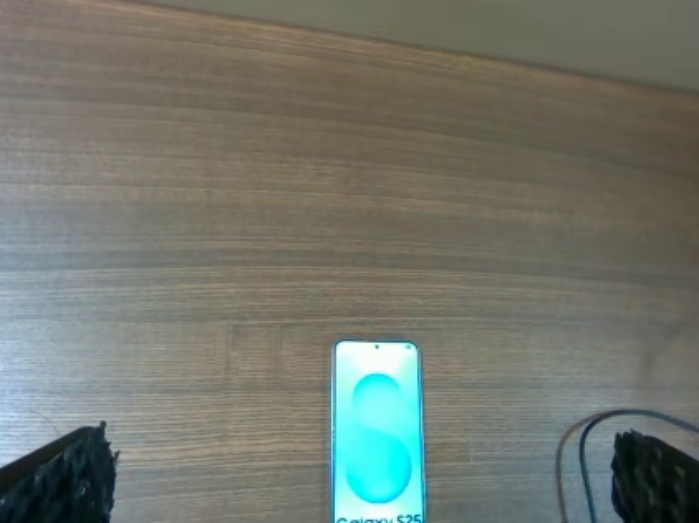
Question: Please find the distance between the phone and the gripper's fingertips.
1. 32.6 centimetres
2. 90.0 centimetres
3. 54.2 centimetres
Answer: 1

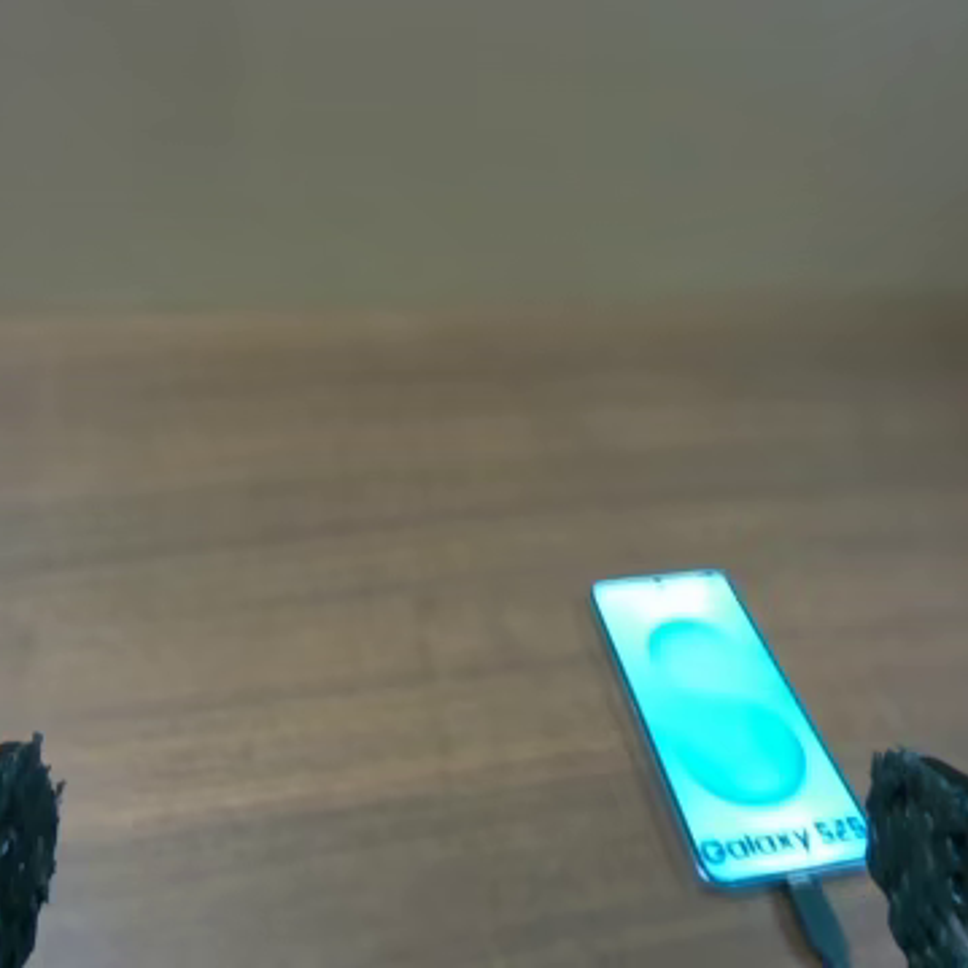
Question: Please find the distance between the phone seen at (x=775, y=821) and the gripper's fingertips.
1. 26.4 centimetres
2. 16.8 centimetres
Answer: 1

